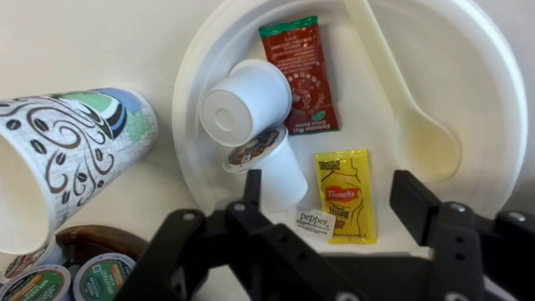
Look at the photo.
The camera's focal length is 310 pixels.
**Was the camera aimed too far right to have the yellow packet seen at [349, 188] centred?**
No.

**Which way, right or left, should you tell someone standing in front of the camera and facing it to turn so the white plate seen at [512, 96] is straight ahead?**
Left.

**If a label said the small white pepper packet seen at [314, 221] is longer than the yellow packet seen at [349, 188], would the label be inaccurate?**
Yes.

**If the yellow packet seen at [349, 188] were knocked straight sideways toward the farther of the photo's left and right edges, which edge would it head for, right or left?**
Left.

